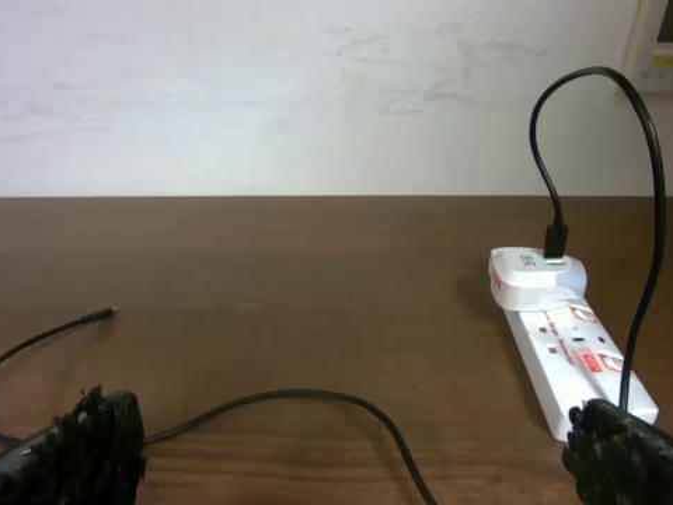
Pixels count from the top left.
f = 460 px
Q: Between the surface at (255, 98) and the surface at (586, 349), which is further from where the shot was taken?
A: the surface at (255, 98)
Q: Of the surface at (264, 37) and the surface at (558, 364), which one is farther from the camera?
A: the surface at (264, 37)
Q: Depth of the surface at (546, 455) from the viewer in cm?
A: 27.2 cm
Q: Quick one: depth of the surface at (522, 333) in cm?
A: 34.5 cm
